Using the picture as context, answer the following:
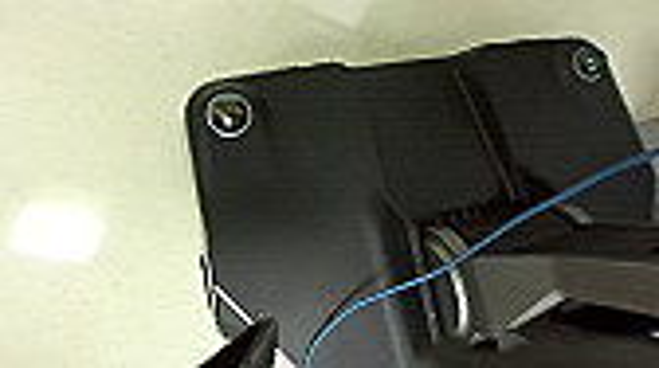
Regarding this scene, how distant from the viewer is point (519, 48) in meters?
0.54

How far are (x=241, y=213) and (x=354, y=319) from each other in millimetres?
177

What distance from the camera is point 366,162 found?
0.45 m

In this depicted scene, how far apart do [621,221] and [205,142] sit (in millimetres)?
573

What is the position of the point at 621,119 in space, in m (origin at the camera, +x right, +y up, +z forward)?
(0.449, 0.100, 0.547)

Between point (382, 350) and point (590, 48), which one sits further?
point (590, 48)

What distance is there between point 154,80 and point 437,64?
53.5cm

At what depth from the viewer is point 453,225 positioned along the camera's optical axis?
1.255ft

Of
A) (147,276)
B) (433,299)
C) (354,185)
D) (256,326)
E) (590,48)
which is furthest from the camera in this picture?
(147,276)

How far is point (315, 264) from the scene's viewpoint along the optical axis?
1.353 feet

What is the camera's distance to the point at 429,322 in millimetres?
374

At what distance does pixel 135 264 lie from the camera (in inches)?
26.10

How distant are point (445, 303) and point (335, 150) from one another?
0.22 meters

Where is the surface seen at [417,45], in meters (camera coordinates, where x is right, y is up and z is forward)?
(0.208, 0.328, 0.836)

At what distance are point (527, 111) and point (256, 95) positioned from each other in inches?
15.02

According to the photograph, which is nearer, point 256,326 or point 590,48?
point 256,326

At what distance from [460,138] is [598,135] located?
0.21 meters

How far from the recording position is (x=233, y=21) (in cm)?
74.8

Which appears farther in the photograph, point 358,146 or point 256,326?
point 358,146

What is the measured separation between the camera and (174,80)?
28.08 inches

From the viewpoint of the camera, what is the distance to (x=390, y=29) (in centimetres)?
82.6

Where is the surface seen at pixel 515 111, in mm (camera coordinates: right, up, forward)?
(266, 104, 509)

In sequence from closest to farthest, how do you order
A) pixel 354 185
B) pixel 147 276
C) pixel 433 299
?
pixel 433 299, pixel 354 185, pixel 147 276
